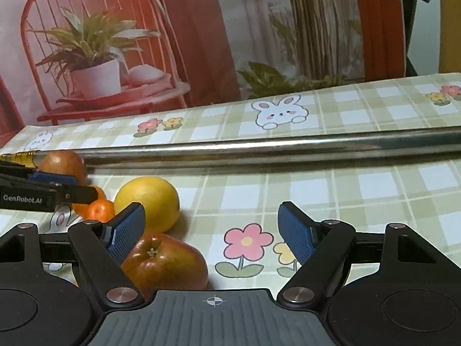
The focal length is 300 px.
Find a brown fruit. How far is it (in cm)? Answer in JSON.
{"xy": [63, 161], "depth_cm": 32.5}
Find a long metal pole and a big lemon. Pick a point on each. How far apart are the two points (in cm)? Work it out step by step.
Long metal pole: pixel (453, 139), depth ≈ 22.8 cm
Big lemon: pixel (156, 195), depth ≈ 24.7 cm
Gap in the image plane ≈ 29.1 cm
Depth gap = 24.7 - 22.8 = 1.9 cm
Straight-line distance = √(gap in the image plane² + depth gap²) = √(29.1² + 1.9²) = 29.2 cm
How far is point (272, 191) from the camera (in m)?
0.278
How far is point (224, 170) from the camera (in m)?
0.323
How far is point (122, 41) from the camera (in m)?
0.634
